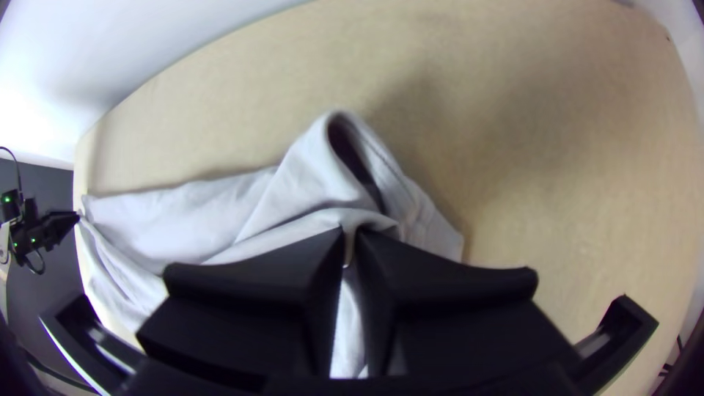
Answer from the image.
how far behind point (522, 131), depth-wise, is point (367, 59)? In mm, please. Number only. -> 29
How far from the camera would you say point (171, 196) is? In mm, please. Number only. -> 168
Find the distance between point (543, 98) and the camera. In mm, please. Number only. -> 107
